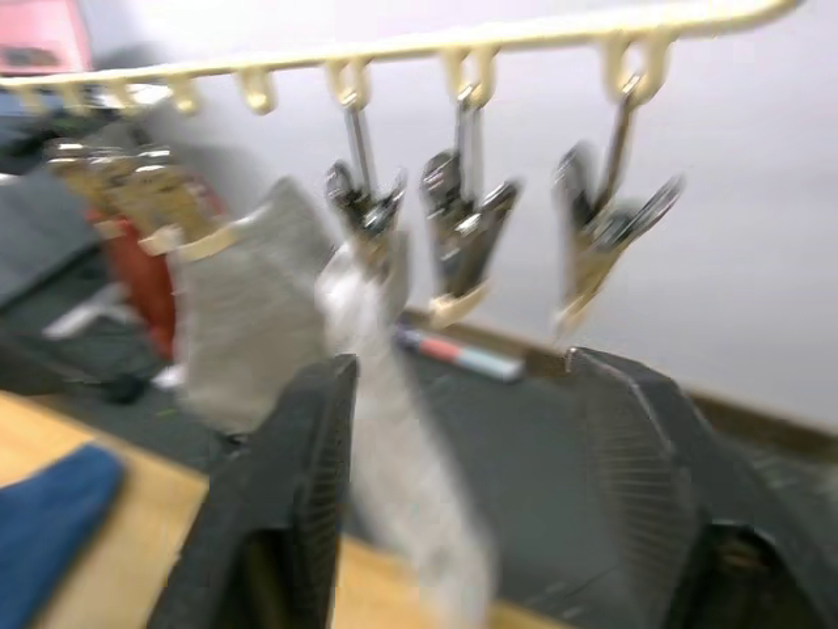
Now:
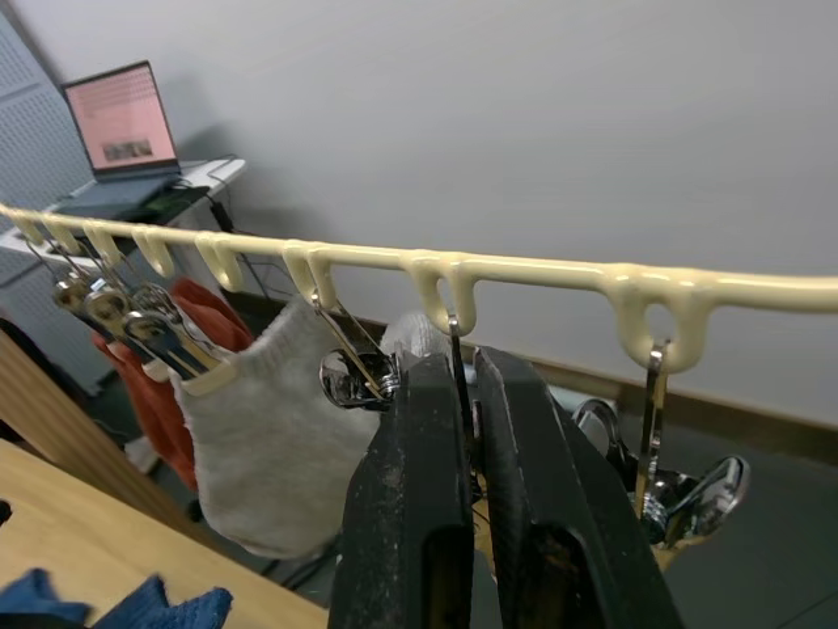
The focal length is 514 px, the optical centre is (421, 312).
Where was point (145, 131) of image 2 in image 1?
[55, 38]
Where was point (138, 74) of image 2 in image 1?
out of view
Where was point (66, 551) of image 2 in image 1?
out of view
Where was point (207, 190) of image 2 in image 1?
[127, 113]
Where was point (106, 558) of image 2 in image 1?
[19, 459]
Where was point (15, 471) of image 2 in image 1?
out of view
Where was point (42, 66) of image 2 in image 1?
out of view
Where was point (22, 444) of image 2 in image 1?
out of view
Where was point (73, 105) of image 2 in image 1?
out of view
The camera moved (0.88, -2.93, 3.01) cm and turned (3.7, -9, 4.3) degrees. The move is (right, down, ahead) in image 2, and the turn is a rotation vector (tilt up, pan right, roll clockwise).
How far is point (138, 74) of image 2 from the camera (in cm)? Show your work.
In image 1: out of view, so can't triangulate
Depth by eye ≈ 107.4 cm
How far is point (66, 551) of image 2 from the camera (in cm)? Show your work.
In image 1: out of view, so can't triangulate
Depth by eye ≈ 39.5 cm
